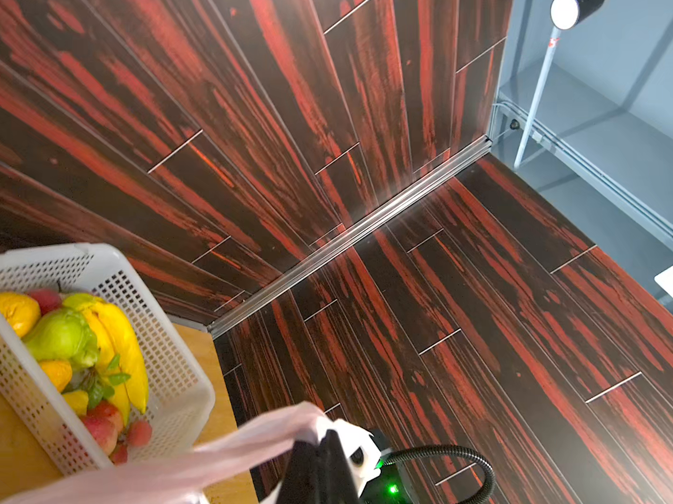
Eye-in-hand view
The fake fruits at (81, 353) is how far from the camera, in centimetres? Looks like 42.6 cm.
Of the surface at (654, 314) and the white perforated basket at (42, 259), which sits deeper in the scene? My answer is the surface at (654, 314).
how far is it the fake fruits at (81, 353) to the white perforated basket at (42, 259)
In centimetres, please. About 13.7 cm, straight-line.
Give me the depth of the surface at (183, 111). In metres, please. Roughly 0.455 m.
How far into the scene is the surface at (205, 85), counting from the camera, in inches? 17.5 in.
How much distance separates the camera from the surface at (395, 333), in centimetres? Somewhere near 79.7 cm.
